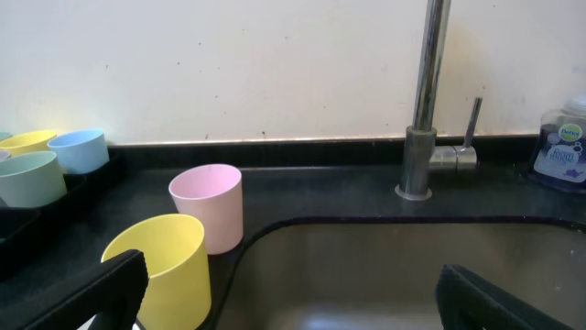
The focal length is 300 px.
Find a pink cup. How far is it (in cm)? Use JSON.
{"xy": [209, 206], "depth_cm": 29.7}
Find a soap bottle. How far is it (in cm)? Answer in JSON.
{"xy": [563, 148], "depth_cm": 38.4}
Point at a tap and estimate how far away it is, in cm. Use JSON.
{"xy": [423, 102], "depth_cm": 35.4}
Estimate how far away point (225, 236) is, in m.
0.323
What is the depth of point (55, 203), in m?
0.379
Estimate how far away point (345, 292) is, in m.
0.417
